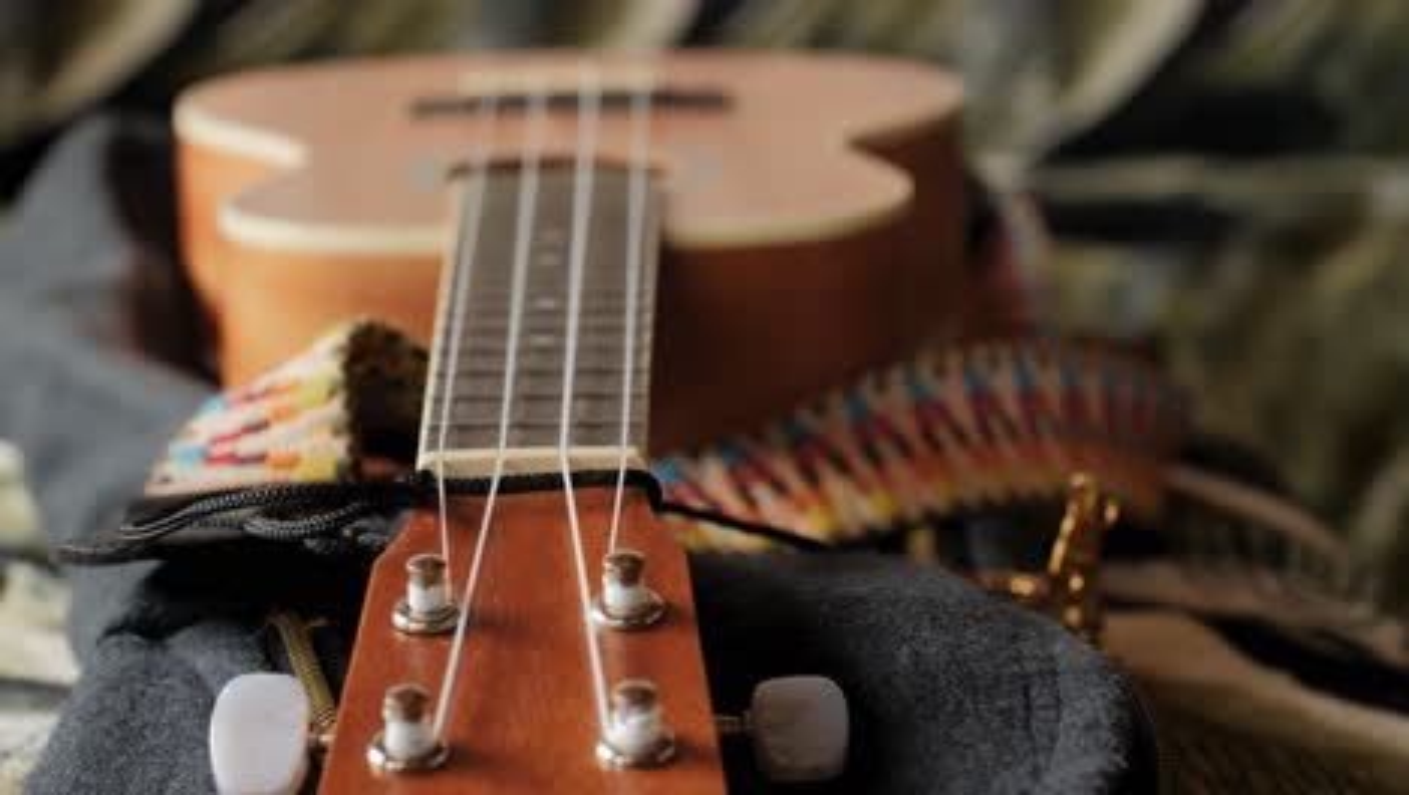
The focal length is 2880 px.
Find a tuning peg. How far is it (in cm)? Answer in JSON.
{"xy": [796, 730], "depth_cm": 42.3}
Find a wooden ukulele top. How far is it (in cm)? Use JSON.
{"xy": [696, 149], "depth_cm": 60.9}
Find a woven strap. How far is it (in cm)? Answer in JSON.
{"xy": [772, 468], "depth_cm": 53.6}
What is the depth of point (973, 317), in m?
0.646
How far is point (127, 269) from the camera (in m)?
0.623
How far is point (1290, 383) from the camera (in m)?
0.751
